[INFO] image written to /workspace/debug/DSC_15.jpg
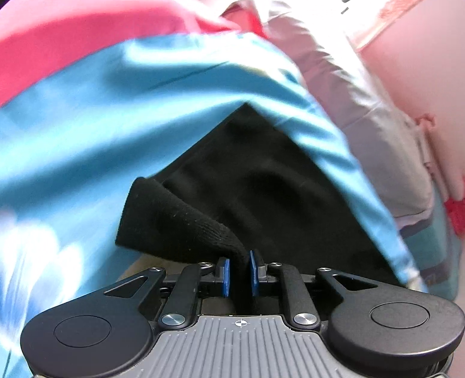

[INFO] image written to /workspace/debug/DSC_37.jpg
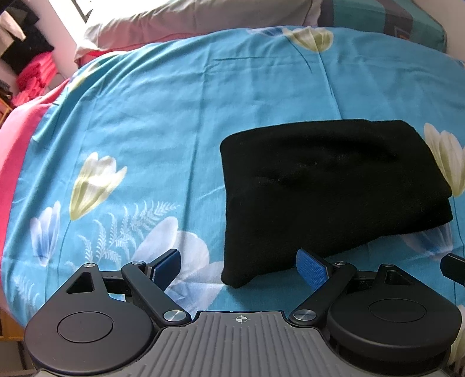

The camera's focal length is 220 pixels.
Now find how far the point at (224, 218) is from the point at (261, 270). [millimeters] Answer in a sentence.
distance from the point at (261, 270) to the point at (224, 218) is roughly 85 mm
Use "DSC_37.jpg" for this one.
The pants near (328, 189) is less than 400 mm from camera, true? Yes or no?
Yes
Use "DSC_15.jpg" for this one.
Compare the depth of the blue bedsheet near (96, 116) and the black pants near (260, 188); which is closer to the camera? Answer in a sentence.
Weighing the blue bedsheet near (96, 116) against the black pants near (260, 188) for camera distance, the nearer is the blue bedsheet.
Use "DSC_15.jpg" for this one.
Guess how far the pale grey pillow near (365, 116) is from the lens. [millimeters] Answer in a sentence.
The z-distance from the camera to the pale grey pillow near (365, 116) is 639 mm.
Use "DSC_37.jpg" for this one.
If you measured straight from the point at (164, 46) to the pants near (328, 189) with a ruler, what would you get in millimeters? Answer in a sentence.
The distance separating the point at (164, 46) and the pants near (328, 189) is roughly 494 mm.
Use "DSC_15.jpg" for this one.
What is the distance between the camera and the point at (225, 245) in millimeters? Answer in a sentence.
The distance from the camera to the point at (225, 245) is 131 mm.
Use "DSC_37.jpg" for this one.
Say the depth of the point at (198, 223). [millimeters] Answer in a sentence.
The distance between the lens and the point at (198, 223) is 260 mm.
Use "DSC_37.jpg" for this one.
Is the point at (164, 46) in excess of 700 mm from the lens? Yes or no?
No
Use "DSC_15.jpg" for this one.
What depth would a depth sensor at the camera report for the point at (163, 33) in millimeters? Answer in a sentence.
Along the camera's viewing axis, the point at (163, 33) is 219 mm out.
